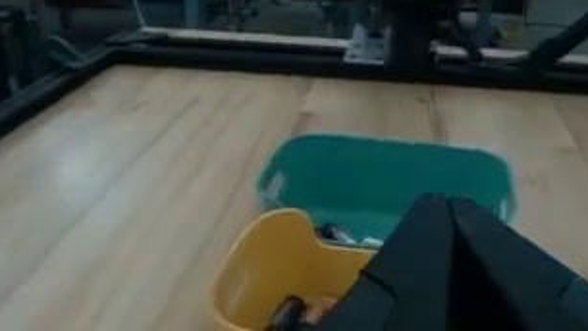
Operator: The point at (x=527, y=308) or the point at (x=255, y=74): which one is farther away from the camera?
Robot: the point at (x=255, y=74)
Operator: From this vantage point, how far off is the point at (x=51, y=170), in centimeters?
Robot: 53.0 centimetres
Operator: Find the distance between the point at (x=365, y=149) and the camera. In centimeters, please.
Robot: 44.9 centimetres
